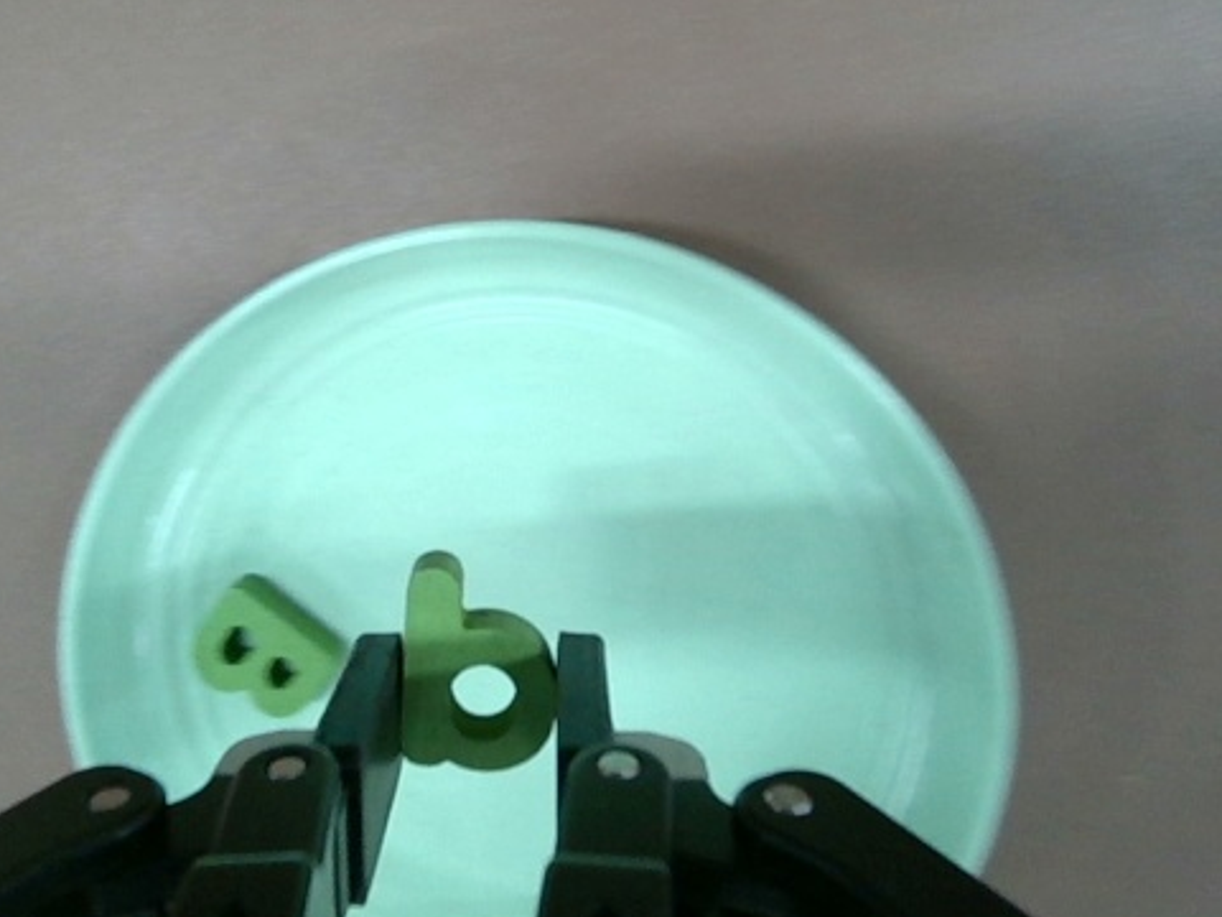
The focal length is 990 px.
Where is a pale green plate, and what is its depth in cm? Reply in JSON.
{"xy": [658, 464], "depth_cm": 21.7}
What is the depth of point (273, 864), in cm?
9.3
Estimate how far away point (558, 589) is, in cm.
22.4
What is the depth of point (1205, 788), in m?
0.219
